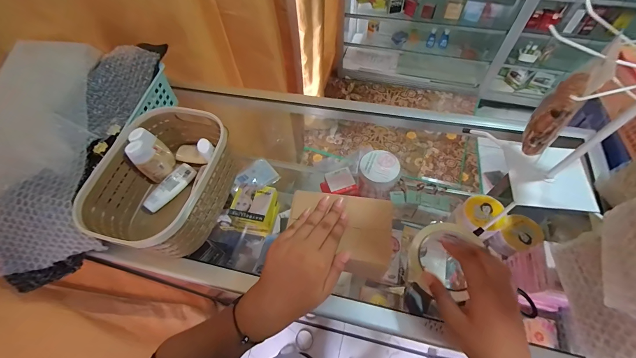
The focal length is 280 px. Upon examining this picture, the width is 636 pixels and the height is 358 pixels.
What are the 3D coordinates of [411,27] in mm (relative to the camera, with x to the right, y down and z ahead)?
(550, -891, 1627)

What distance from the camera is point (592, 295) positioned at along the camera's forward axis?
314 millimetres

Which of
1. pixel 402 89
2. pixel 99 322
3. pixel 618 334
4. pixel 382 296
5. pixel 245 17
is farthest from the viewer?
pixel 402 89

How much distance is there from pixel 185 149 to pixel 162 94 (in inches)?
4.86

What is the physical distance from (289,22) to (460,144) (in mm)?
1245

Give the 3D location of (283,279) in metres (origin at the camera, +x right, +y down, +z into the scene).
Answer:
(-0.037, 0.108, 0.300)

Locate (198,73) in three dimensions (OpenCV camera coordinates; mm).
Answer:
(-329, -290, 765)

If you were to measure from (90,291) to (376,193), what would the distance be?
69.9 centimetres

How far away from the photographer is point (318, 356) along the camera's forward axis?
1213 mm

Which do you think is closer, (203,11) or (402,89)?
(203,11)

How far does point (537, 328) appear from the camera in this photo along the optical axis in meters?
0.49

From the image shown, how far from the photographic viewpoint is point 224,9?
0.71 metres

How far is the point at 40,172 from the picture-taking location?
398mm

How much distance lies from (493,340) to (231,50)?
854 millimetres

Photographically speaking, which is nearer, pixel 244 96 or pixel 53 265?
pixel 53 265

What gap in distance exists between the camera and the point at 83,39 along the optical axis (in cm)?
53.8

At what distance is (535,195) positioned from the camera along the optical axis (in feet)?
1.31

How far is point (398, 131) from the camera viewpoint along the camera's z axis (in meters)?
1.74

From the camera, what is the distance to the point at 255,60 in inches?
34.20

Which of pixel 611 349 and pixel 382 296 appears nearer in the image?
pixel 611 349

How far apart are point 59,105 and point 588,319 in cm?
83.0

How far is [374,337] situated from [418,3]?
1703 millimetres

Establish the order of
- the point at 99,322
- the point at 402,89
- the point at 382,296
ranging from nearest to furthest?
the point at 382,296 < the point at 99,322 < the point at 402,89
